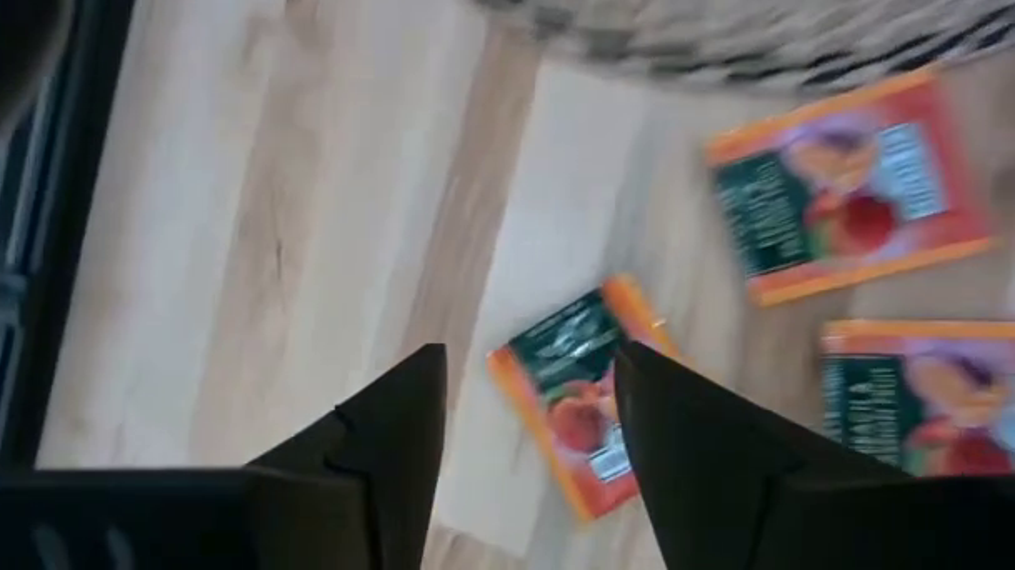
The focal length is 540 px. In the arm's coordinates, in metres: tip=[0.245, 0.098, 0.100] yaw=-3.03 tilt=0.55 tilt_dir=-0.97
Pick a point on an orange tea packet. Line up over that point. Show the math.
Orange tea packet: at (842, 175)
Spot straight below the gripper: (588, 356)
Gap right in the image ≈ 0.091 m
Gap up in the image ≈ 0.062 m
Image right, in the arm's axes = (cos(yaw), sin(yaw)) = (cos(-3.03), sin(-3.03)) = (-0.994, -0.111)
Image up, in the arm's axes = (-sin(yaw), cos(yaw)) = (0.111, -0.994)
Move = gap right × image right + gap up × image up = 0.091 × (-0.994, -0.111) + 0.062 × (0.111, -0.994) = (-0.084, -0.072) m
Goal = tip + move = (0.245, 0.098) + (-0.084, -0.072) = (0.161, 0.026) m
Length of the move = √((-0.084)² + (-0.072)²) = 0.111 m
Lined up to begin with (within 0.02 m)? 0.111 ≥ 0.02, so no
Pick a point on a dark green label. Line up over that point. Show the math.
Dark green label: at (765, 197)
Spot straight below the gripper: (588, 356)
Gap right in the image ≈ 0.066 m
Gap up in the image ≈ 0.057 m
Image right, in the arm's axes = (cos(yaw), sin(yaw)) = (cos(-3.03), sin(-3.03)) = (-0.994, -0.111)
Image up, in the arm's axes = (-sin(yaw), cos(yaw)) = (0.111, -0.994)
Move = gap right × image right + gap up × image up = 0.066 × (-0.994, -0.111) + 0.057 × (0.111, -0.994) = (-0.059, -0.064) m
Goal = tip + move = (0.245, 0.098) + (-0.059, -0.064) = (0.186, 0.034) m
Length of the move = √((-0.059)² + (-0.064)²) = 0.087 m
Lined up to begin with (within 0.02 m)? 0.087 ≥ 0.02, so no
